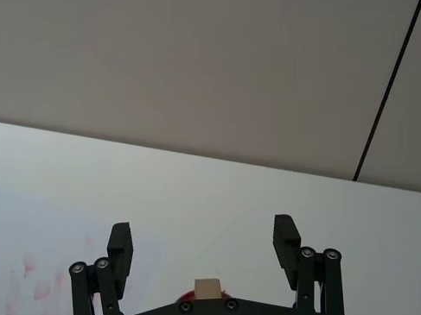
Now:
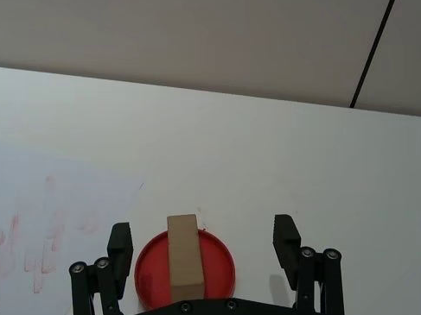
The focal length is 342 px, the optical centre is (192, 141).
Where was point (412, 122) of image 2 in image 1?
[410, 197]
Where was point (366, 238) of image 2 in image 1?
[367, 307]
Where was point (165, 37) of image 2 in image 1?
[189, 112]
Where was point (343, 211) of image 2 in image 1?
[347, 280]
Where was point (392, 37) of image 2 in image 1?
[388, 123]
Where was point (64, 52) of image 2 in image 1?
[99, 119]
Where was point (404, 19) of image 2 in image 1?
[397, 109]
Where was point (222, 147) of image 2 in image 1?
[238, 214]
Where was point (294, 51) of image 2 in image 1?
[302, 130]
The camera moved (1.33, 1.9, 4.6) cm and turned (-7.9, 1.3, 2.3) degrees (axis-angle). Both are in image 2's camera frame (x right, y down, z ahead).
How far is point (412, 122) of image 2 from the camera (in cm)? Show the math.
Match in image 1: (410, 197)
Lens distortion: small
With the camera's turn undone = (410, 197) rotated by (7.9, -1.3, -2.3) degrees = (398, 141)
Shift in y = 141 - 122 = 19 px
Pixels from centre = 141 - 141 = 0 px
Depth = (focal length * move down - pixels from centre * move ahead) / shift = (342 * 1.9 - 0 * 4.6) / 19 = (649.8 - 0) / 19 = 649.8 / 19 = 34.2 cm
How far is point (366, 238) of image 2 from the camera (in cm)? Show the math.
Match in image 1: (367, 307)
Lens distortion: small
With the camera's turn undone = (367, 307) rotated by (7.9, -1.3, -2.3) degrees = (354, 244)
Shift in x = 354 - 366 = -12 px
Pixels from centre = 354 - 192 = 162 px
Depth = (focal length * move right - pixels from centre * move ahead) / shift = (342 * 1.33 - 162 * 4.6) / (-12) = (454.86 - 745.2) / (-12) = -290.34 / (-12) = 24.2 cm
